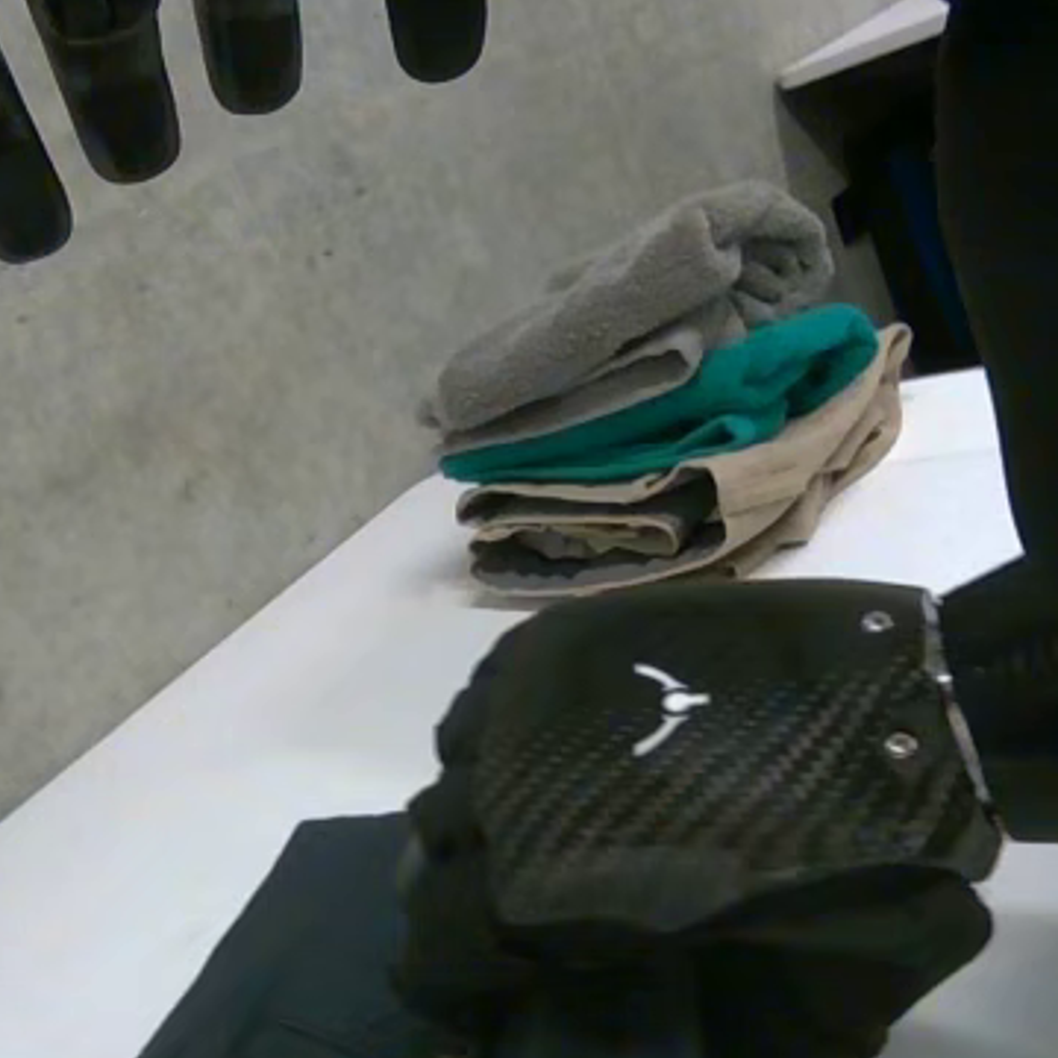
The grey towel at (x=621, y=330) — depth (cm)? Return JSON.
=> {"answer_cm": 57.4}
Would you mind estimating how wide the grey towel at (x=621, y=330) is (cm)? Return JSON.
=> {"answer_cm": 7.5}
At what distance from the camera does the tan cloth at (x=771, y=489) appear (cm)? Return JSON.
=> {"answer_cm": 56.5}
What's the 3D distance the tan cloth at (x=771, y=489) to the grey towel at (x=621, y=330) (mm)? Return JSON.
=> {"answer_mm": 107}
